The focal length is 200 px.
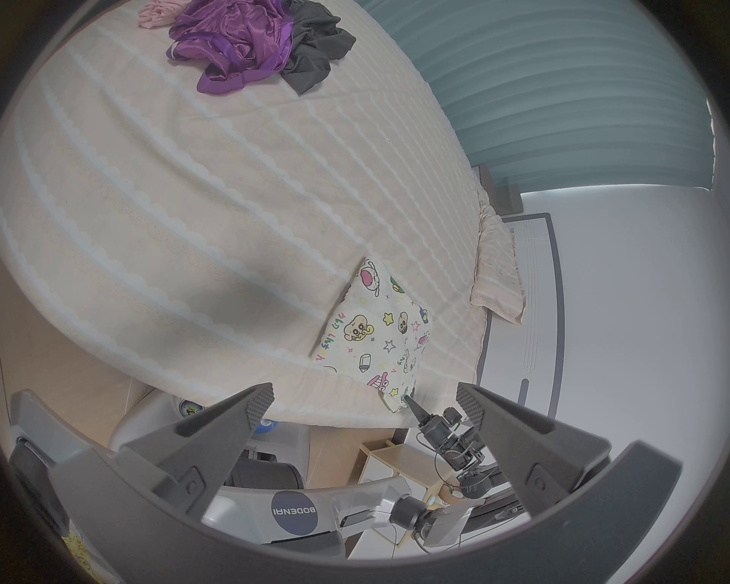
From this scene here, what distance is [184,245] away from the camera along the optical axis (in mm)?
172

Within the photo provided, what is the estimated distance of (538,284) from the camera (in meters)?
0.951

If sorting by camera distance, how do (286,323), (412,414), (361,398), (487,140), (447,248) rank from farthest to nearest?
1. (487,140)
2. (447,248)
3. (412,414)
4. (361,398)
5. (286,323)

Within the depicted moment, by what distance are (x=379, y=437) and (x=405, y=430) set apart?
18.5 cm

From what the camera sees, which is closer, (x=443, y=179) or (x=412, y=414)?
(x=412, y=414)

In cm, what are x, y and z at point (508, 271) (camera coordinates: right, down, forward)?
(82.8, -12.0, 97.1)

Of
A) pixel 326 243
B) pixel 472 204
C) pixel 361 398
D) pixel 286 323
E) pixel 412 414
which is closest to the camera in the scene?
pixel 286 323

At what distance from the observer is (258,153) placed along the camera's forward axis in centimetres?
22.5

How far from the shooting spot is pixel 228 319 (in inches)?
8.21

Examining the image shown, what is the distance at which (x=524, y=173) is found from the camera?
1.187 m

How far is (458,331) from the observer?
71.9 cm

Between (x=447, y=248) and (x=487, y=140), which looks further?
(x=487, y=140)

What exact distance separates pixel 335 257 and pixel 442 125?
0.989 m

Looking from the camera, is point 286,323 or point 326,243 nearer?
point 286,323

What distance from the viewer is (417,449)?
38.85 inches

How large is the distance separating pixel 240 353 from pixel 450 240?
706 mm

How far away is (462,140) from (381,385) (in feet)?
5.546

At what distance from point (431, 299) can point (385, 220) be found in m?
0.270

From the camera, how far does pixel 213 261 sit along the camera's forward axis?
0.645 feet

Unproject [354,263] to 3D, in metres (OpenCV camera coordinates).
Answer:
(-0.018, -0.052, 0.351)

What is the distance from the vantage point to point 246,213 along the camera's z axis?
0.222m

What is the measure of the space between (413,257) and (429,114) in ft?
2.393

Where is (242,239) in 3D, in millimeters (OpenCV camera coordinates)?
(-153, -66, 220)
